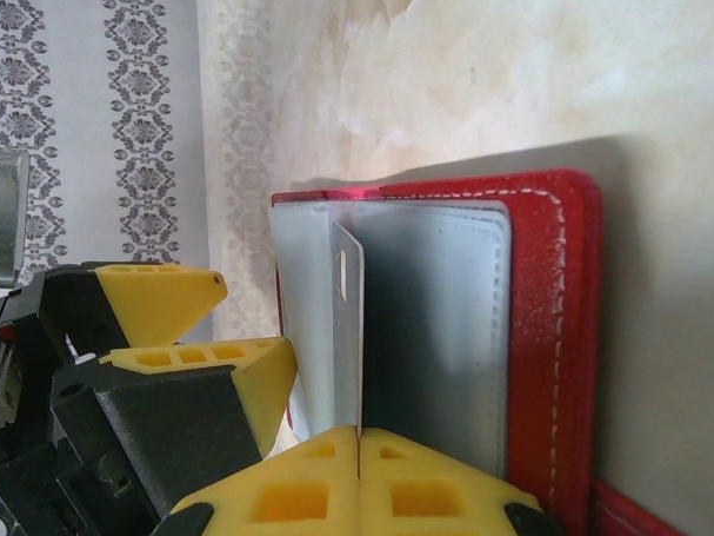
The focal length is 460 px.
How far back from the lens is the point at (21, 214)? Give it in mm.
146 millimeters, roughly.
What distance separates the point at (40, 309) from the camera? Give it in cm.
Its depth is about 18 centimeters.
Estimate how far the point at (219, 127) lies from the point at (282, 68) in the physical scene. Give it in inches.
Roughly 9 inches in a straight line.
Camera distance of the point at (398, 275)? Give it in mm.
It's roughly 101 millimeters from the lens.
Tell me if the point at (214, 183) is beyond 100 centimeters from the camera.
No.
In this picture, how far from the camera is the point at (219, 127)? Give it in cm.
Roughly 42 centimeters from the viewpoint.
